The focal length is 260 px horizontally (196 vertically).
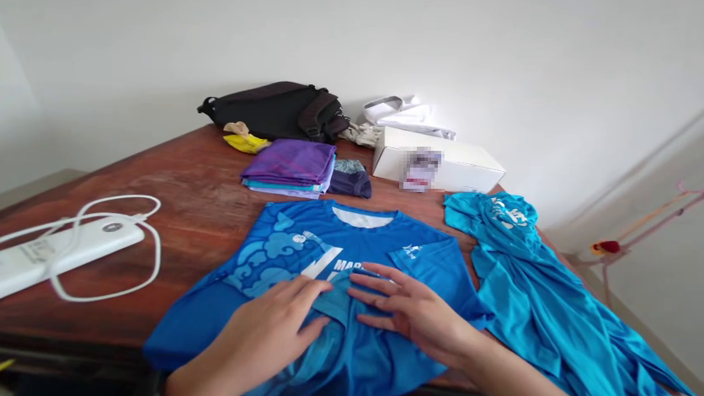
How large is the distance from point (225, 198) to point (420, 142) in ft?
1.721

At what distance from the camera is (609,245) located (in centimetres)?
133.6

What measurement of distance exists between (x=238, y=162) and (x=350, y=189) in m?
0.300

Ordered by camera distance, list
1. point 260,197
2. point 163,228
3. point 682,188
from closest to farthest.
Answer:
point 163,228, point 260,197, point 682,188

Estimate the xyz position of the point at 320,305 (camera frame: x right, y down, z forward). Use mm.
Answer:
(-39, 178, 372)

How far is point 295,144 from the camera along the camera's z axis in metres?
0.675

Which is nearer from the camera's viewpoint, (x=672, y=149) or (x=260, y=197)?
(x=260, y=197)

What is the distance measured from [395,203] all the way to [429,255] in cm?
17.6

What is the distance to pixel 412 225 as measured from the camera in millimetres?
573

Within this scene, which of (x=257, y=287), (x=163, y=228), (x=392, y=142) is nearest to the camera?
(x=257, y=287)

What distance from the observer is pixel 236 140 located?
693 mm

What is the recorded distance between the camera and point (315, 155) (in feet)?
2.164

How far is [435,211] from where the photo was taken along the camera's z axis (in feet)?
2.060

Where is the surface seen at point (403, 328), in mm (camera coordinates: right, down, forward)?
(65, 206, 352)

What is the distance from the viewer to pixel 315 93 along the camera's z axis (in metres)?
0.921

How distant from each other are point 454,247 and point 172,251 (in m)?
0.483

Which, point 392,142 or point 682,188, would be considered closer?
point 392,142

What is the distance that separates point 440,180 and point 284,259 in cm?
44.5

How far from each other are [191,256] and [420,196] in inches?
19.68

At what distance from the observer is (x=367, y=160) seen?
834 mm

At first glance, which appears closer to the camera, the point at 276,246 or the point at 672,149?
the point at 276,246

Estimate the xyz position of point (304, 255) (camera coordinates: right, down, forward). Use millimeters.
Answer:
(-75, 118, 451)

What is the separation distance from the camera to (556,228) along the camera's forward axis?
1563mm
